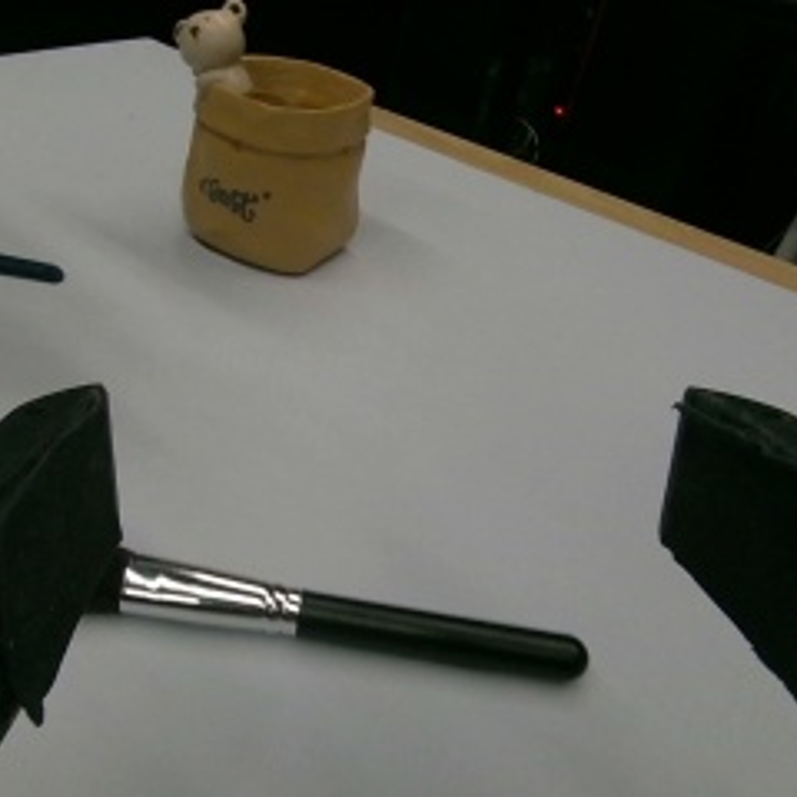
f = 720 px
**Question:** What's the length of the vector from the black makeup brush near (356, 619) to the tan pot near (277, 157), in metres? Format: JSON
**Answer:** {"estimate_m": 0.198}

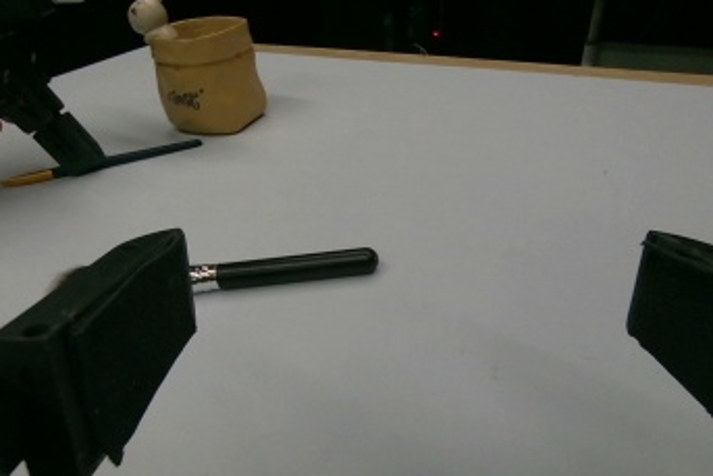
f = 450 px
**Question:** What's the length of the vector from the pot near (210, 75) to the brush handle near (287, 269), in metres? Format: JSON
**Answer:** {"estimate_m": 0.203}

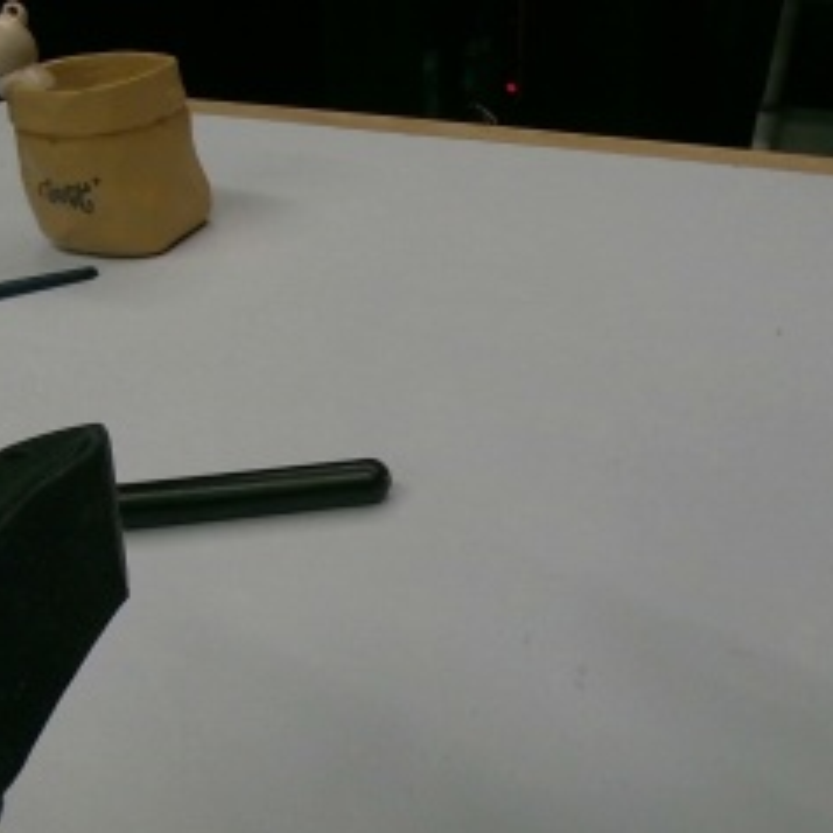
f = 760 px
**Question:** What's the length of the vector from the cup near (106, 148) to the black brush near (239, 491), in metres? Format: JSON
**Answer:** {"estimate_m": 0.203}

